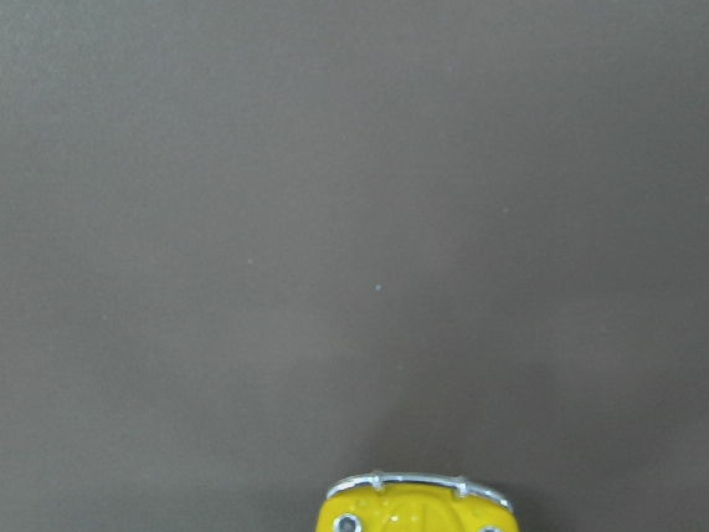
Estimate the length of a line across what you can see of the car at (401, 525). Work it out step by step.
Physical size ≈ 4.5 cm
Edge pixels: (317, 525), (517, 525)
Apparent size = 517 - 317 = 200 px
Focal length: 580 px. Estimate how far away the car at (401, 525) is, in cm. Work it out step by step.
Depth = focal length × physical size / apparent size = 580 × 4.5 / 200 = 13.1 cm
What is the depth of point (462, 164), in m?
0.152
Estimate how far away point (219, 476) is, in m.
0.164
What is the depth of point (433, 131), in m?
0.151
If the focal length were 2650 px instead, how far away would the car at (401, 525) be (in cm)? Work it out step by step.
Depth = focal length × physical size / apparent size = 2650 × 4.5 / 200 = 59.6 cm
